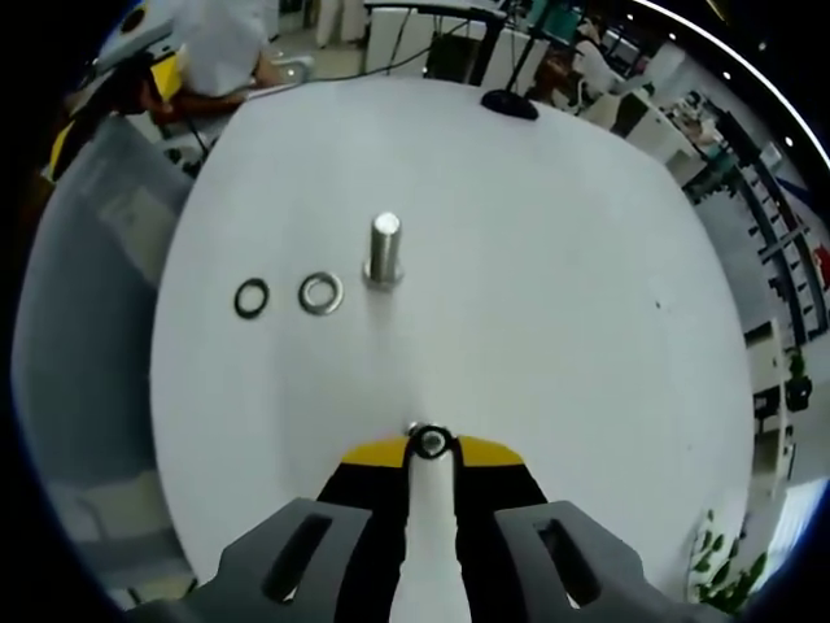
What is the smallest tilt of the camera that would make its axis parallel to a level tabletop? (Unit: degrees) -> ~68 degrees
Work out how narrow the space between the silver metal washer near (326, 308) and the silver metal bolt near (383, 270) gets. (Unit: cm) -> ~2 centimeters
